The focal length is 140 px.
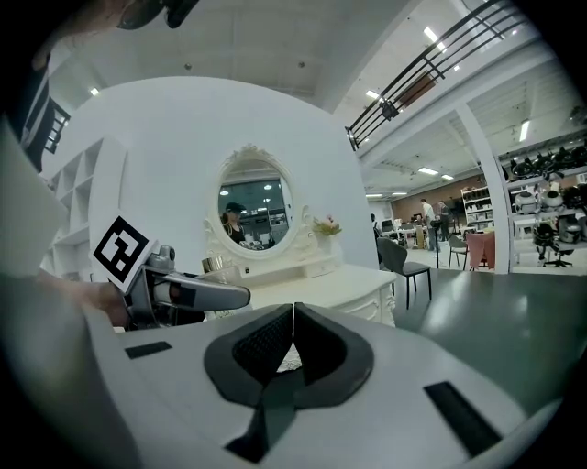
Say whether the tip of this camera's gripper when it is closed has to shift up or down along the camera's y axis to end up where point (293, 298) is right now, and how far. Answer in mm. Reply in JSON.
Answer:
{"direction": "down", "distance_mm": 187}

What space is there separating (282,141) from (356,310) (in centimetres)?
105.6

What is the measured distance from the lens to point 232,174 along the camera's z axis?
0.763 m

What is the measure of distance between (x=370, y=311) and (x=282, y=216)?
0.669 meters

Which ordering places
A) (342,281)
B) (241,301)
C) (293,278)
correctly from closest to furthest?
(241,301) < (342,281) < (293,278)

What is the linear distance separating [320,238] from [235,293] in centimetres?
76.7

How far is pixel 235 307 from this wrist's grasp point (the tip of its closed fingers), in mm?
72

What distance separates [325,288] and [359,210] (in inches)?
29.27

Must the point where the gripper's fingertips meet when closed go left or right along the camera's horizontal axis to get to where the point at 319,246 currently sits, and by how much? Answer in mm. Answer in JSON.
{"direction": "right", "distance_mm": 169}

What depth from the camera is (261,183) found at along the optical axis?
0.828 m

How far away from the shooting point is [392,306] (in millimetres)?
490

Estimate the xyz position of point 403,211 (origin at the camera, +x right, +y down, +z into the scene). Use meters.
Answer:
(4.190, -0.909, 4.490)

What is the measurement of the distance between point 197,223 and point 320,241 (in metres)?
0.725

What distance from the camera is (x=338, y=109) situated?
9.404 ft

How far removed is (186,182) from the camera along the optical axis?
0.646 meters

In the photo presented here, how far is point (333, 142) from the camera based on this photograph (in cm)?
100.9

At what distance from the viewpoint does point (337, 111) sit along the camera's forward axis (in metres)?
2.923

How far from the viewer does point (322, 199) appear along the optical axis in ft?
2.991

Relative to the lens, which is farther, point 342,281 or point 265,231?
point 265,231

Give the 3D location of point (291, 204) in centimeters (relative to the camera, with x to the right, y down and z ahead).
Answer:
(-1.7, -18.4, 83.5)

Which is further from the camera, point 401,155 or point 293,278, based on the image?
point 401,155

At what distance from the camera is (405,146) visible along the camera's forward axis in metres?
2.059

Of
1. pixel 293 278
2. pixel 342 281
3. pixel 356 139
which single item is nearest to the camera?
pixel 342 281

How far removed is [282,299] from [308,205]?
0.592m

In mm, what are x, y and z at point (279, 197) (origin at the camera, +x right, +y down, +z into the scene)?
(-93, -235, 851)

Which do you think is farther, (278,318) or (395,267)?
(395,267)

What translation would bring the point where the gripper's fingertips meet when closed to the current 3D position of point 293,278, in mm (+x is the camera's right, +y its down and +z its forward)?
(2, 190, 632)
